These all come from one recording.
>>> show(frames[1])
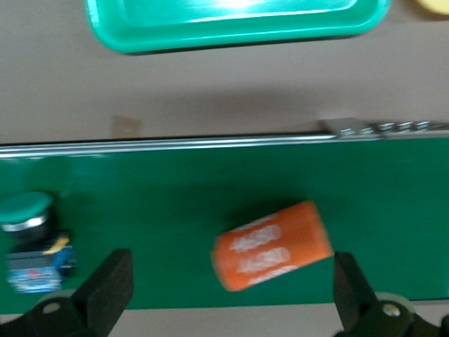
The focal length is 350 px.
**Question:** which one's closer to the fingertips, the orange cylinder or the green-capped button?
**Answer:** the orange cylinder

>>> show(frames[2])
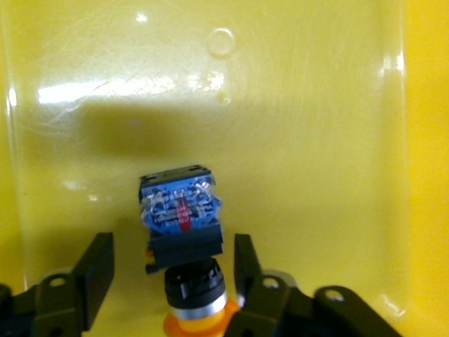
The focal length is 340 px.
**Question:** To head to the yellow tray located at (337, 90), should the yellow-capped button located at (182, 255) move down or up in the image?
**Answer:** up

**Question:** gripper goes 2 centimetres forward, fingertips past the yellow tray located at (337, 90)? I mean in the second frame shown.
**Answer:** no

